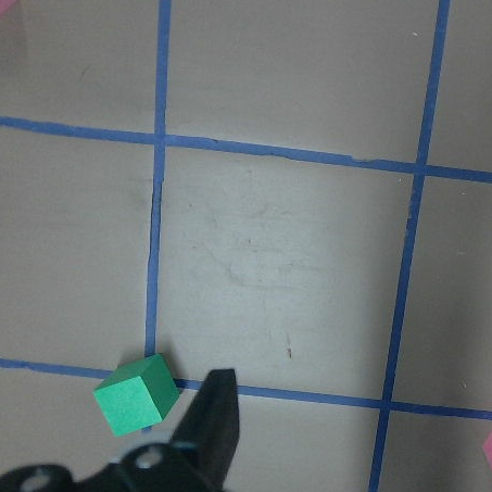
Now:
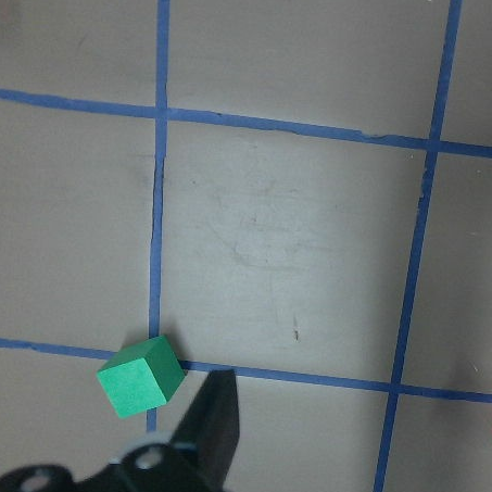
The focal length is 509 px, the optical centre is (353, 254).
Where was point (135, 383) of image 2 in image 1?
[131, 402]
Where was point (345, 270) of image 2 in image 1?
[337, 290]
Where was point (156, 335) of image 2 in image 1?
[153, 353]
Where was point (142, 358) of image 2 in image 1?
[139, 377]
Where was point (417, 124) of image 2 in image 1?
[405, 149]
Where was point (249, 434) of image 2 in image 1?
[243, 453]
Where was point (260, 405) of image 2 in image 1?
[253, 423]
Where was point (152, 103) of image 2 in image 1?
[151, 130]
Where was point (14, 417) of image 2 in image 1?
[10, 437]
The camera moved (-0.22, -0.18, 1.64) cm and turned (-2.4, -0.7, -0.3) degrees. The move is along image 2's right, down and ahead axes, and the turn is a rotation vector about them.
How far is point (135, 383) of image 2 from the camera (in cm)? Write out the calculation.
Match in image 1: (131, 402)
Lens distortion: small
Corrected for the turn = (131, 402) rotated by (2.4, 0.7, 0.3) degrees = (140, 377)
Shift in y = 377 - 383 = -6 px, too small to triangulate
Depth: about 44.5 cm
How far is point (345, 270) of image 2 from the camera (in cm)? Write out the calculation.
Match in image 1: (337, 290)
Lens distortion: small
Corrected for the turn = (337, 290) rotated by (2.4, 0.7, 0.3) degrees = (343, 269)
Shift in x = 343 - 345 = -2 px, too small to triangulate
Depth: about 47.4 cm
